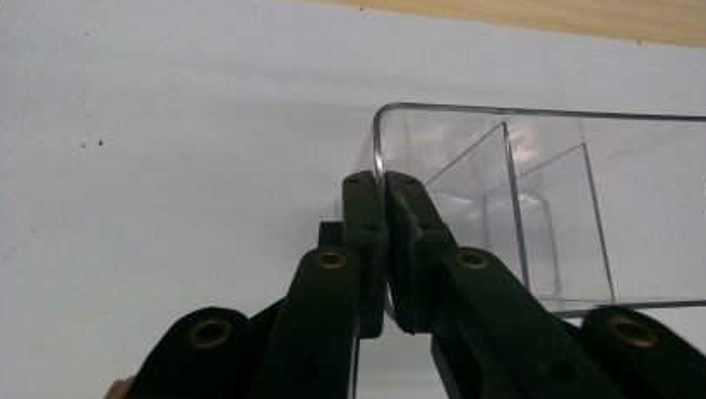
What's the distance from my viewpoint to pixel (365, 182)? 0.115 m
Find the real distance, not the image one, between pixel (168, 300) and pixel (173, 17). 0.158 m
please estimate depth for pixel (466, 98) 0.228 m
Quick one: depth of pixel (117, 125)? 0.193 m
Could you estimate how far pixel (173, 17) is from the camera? 0.213 m
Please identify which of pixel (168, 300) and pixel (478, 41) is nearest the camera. pixel (168, 300)
